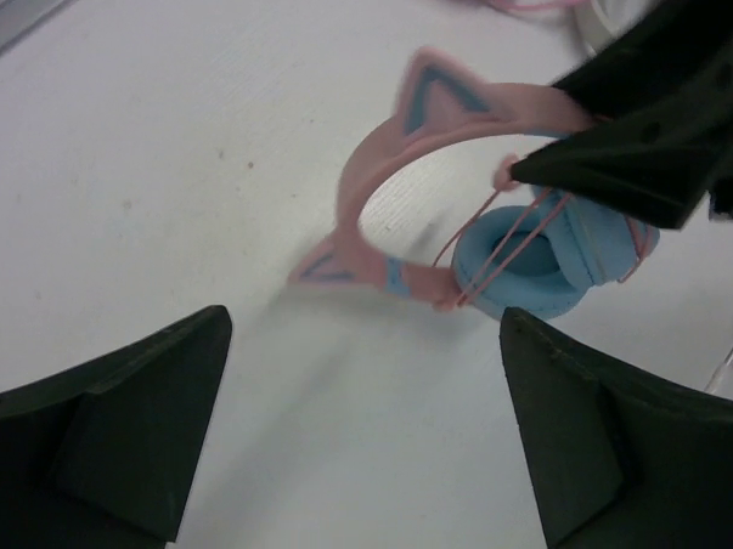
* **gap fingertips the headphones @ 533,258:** 180 mm
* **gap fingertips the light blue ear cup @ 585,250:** 146 mm
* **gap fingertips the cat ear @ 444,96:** 93 mm
